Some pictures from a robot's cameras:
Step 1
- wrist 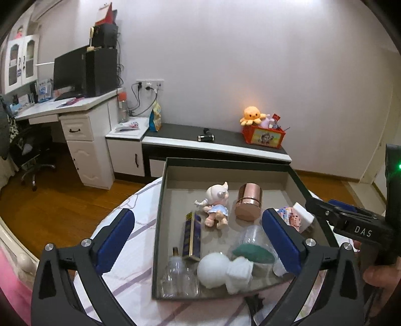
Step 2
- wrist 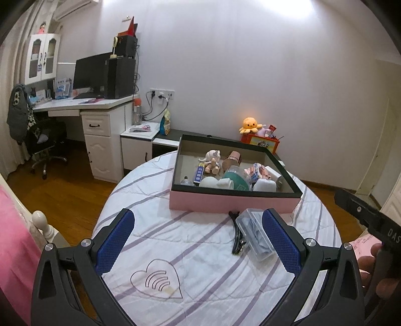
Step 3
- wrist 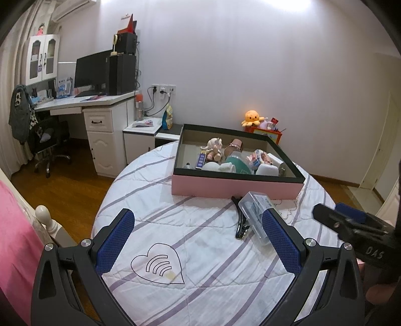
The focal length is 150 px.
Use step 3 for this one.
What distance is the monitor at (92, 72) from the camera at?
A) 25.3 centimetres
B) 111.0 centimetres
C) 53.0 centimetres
B
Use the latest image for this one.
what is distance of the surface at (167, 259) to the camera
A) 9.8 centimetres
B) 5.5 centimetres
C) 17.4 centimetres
C
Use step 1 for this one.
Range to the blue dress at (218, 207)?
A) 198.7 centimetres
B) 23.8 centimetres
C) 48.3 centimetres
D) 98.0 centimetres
B
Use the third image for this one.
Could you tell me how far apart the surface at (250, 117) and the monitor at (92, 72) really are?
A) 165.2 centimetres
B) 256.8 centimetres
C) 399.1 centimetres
A
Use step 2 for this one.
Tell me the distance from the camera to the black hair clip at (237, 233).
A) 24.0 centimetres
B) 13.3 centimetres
A
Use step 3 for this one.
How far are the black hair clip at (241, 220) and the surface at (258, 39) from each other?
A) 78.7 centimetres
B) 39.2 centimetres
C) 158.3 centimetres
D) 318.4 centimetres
C
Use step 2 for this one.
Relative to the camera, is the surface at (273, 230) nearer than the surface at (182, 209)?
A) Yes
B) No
A
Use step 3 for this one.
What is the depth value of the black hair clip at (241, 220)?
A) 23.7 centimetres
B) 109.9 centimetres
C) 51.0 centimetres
A
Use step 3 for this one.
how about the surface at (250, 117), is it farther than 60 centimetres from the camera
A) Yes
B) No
A
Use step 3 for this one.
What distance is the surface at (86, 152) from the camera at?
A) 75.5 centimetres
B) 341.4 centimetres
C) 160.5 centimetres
C
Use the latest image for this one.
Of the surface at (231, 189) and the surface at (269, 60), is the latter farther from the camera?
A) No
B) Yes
B
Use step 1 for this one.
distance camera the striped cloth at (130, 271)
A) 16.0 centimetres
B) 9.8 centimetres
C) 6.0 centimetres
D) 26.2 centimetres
A
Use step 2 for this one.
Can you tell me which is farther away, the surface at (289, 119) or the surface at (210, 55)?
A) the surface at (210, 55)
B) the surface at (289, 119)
B
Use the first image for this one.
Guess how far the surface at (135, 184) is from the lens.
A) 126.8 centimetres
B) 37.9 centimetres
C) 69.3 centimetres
A
